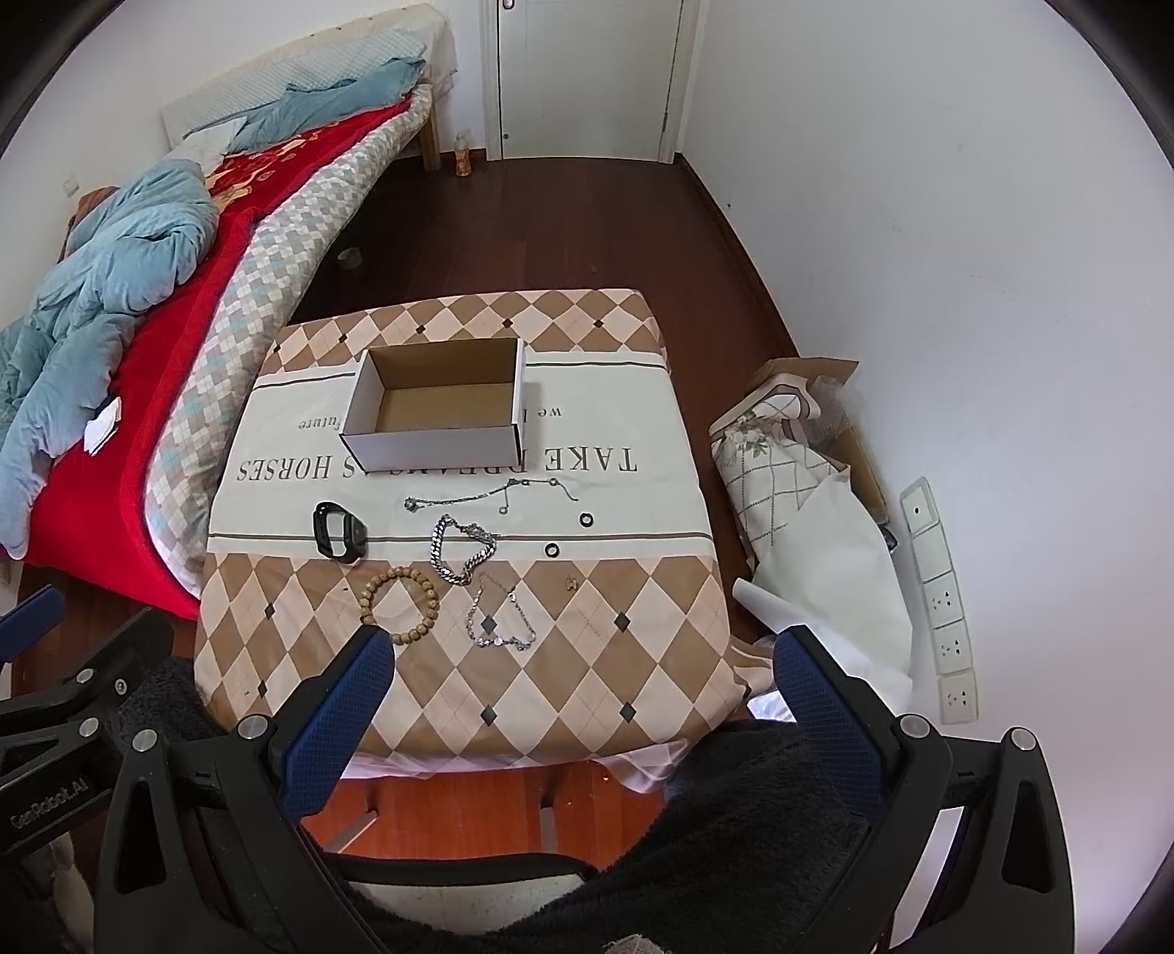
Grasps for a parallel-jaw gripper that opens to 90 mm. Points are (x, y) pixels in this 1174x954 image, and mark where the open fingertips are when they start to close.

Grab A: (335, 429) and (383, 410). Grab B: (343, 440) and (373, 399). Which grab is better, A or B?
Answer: A

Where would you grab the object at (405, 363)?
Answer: [[340, 415], [382, 411]]

